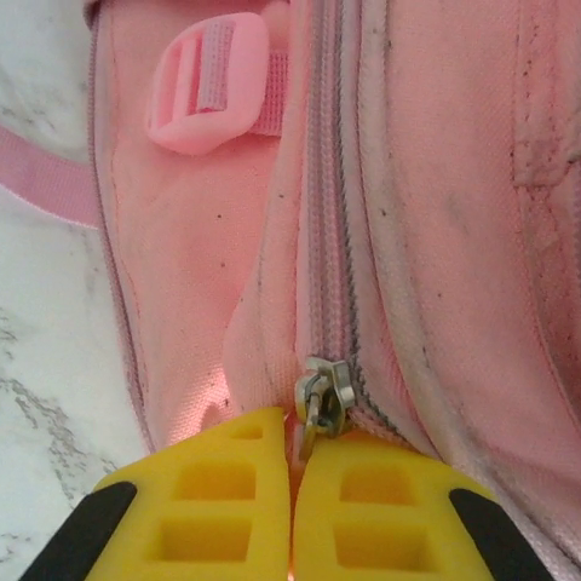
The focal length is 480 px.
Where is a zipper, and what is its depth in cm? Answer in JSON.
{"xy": [333, 404], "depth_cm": 7.8}
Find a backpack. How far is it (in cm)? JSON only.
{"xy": [381, 217], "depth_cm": 8.8}
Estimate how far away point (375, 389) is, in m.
0.078
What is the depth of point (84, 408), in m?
0.176
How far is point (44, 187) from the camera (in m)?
0.177
